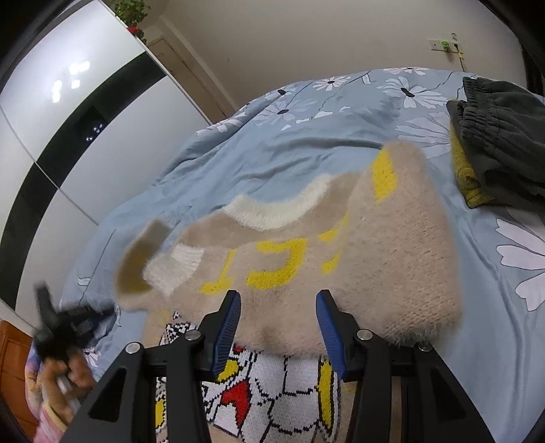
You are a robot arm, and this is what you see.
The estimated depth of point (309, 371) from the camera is 11.7 cm.
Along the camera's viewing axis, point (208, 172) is 60.1 cm out.
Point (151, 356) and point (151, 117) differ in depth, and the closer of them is point (151, 356).
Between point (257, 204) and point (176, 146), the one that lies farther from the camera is point (176, 146).
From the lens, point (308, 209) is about 21.5 cm away.
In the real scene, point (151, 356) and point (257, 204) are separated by 22.3 cm, point to point.
